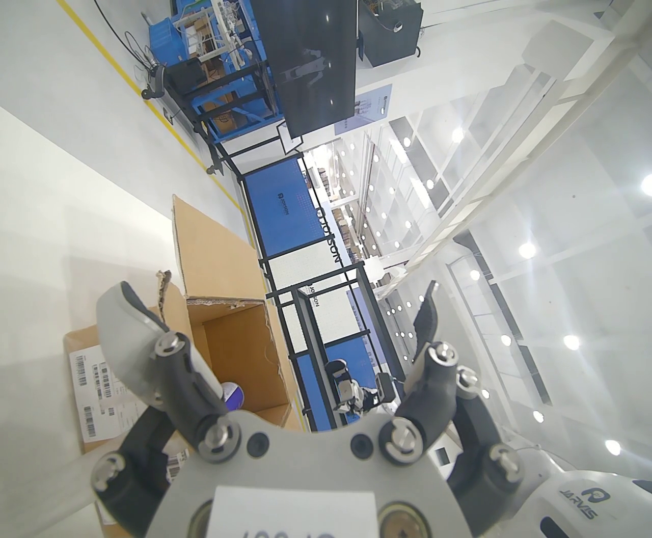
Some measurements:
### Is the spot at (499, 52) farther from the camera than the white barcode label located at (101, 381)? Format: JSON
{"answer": true}

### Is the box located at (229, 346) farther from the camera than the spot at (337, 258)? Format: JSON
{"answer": false}

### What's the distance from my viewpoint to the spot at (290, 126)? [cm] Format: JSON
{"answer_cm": 272.2}

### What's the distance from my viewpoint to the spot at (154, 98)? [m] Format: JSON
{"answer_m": 2.021}

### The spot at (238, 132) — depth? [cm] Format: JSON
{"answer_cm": 315.5}

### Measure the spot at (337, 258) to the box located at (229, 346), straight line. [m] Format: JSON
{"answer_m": 2.954}

